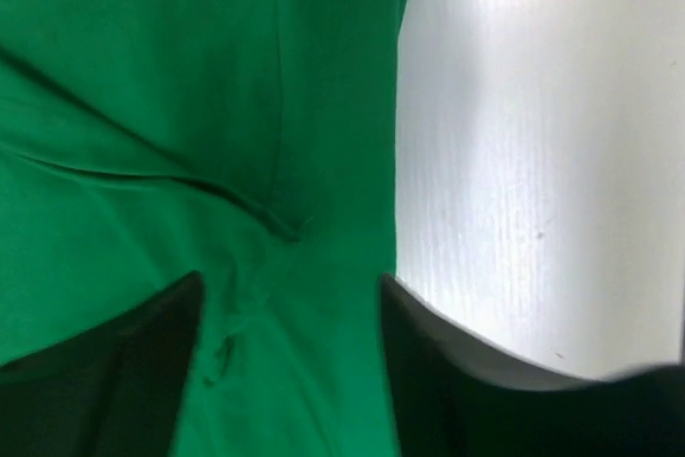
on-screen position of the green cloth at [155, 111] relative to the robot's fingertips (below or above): Above.
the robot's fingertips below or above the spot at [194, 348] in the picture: Above.
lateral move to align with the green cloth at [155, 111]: 56 millimeters to the left.
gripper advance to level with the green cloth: 74 millimeters.
